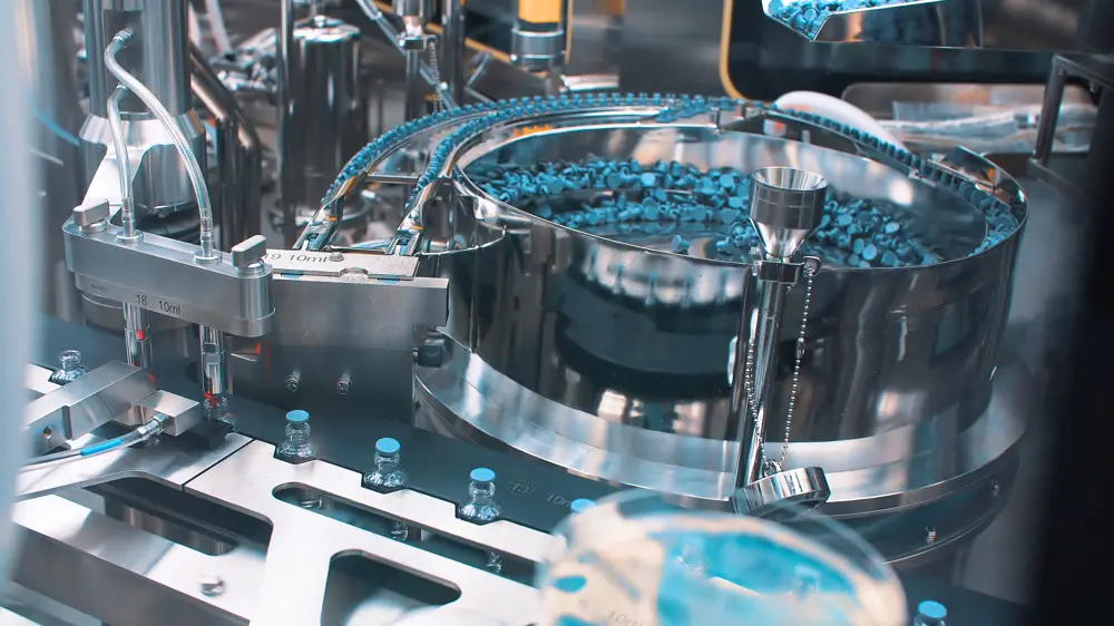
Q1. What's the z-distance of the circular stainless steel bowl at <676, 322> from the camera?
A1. Roughly 1.237 meters.

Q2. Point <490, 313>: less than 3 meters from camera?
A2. Yes

